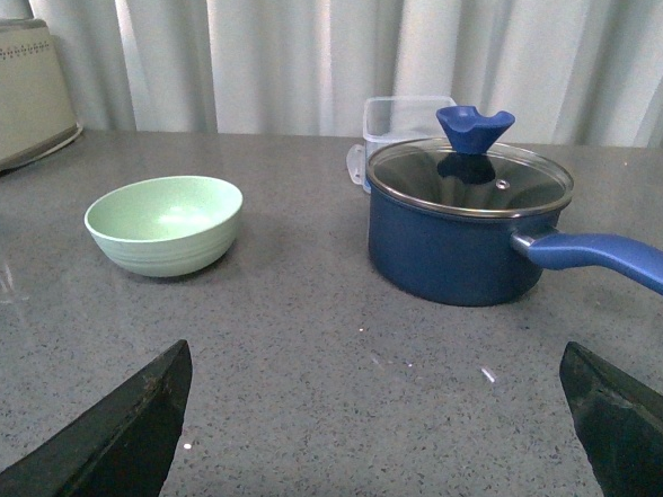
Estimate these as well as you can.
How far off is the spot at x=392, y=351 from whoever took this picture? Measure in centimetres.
Looks like 32.0 centimetres.
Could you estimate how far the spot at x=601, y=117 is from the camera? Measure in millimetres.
Roughly 747 millimetres from the viewpoint.
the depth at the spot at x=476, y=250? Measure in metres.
Looks like 0.331 metres.
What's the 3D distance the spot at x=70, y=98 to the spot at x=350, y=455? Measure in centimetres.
Roughly 78.7 centimetres in a straight line.
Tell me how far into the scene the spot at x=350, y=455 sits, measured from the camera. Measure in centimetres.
24.8 centimetres, roughly.
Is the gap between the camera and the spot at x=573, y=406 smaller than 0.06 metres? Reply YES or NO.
NO
